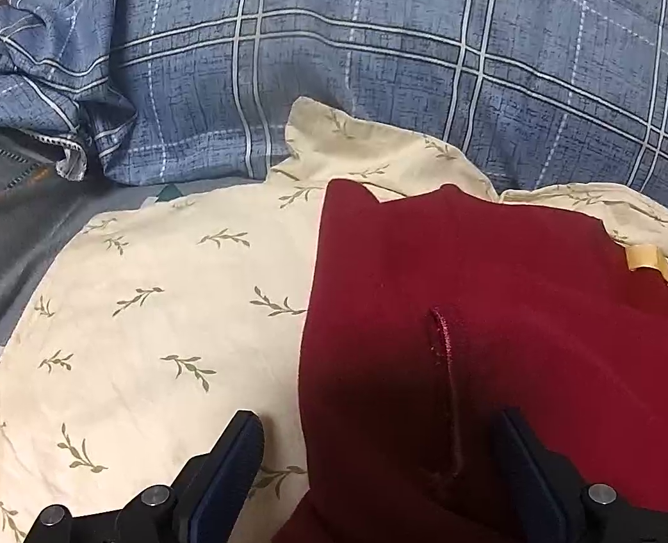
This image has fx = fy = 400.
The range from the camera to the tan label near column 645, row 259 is 17 centimeters.
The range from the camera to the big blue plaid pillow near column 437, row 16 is 20 centimeters.
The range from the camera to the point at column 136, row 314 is 15 centimeters.
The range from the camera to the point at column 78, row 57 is 20 centimeters.
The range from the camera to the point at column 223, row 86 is 22 centimeters.
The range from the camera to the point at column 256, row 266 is 17 centimeters.
